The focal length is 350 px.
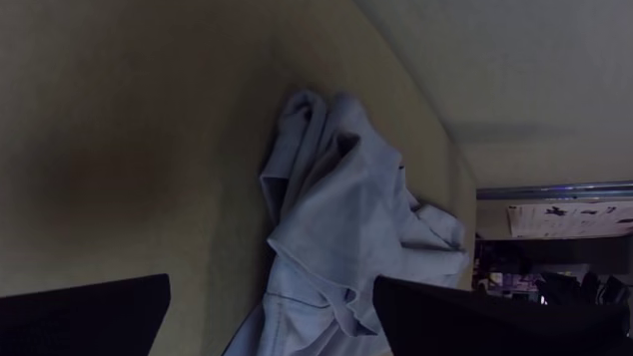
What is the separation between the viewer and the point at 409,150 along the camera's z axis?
1.511ft

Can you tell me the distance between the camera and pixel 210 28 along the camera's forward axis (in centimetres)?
18.0

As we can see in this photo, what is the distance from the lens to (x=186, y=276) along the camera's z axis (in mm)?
159

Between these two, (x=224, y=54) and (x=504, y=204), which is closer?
(x=224, y=54)

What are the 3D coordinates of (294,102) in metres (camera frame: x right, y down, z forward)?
(-0.014, -0.049, 0.219)

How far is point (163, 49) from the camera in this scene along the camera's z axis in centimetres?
15.4

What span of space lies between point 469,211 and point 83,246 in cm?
92.9

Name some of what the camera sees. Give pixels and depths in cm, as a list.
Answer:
- t-shirt [343, 220]: 17.7 cm

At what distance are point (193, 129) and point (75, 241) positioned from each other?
0.270 feet

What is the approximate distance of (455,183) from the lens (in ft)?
2.362

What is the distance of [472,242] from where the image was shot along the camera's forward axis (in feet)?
3.052

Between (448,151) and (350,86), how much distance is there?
436 millimetres

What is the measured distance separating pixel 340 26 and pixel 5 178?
305mm

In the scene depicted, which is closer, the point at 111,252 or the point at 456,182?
the point at 111,252

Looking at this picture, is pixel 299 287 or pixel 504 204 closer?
pixel 299 287

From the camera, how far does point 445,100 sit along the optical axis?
57.1 cm

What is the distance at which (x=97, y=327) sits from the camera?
5.6 centimetres

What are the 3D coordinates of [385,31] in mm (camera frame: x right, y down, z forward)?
(95, -192, 420)
